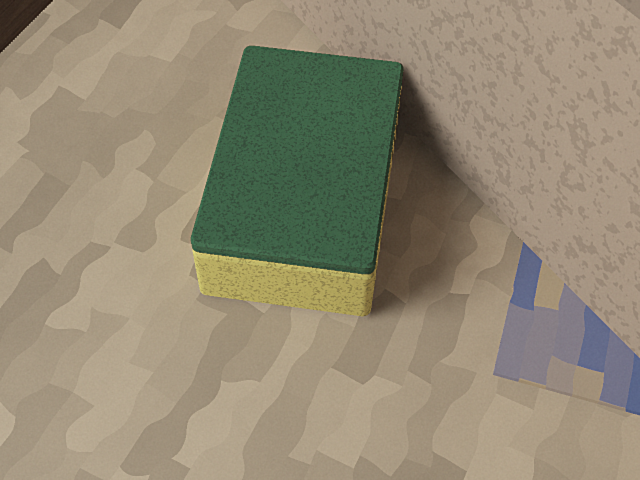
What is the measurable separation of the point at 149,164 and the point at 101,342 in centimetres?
8.2

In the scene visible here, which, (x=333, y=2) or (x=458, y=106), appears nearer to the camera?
(x=458, y=106)

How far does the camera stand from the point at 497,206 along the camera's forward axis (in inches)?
14.16

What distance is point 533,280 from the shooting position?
34.6 cm

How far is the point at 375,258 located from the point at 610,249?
0.255 ft

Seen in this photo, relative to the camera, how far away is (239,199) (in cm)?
32.6

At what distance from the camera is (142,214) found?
0.365m

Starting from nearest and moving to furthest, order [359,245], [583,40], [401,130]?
[583,40], [359,245], [401,130]

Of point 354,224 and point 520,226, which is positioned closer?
point 354,224

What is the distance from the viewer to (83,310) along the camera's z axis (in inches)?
13.39

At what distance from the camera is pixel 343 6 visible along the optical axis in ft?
1.264

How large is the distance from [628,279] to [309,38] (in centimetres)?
18.4

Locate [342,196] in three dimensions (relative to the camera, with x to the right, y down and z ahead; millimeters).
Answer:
(8, -15, 327)

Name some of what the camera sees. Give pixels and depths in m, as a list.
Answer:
- sponge [300,181]: 0.331 m

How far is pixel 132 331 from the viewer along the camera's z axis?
13.20 inches

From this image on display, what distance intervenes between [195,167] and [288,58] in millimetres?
57

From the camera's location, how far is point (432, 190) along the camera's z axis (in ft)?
1.222

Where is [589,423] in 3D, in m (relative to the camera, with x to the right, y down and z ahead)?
(0.090, 0.062, 0.316)
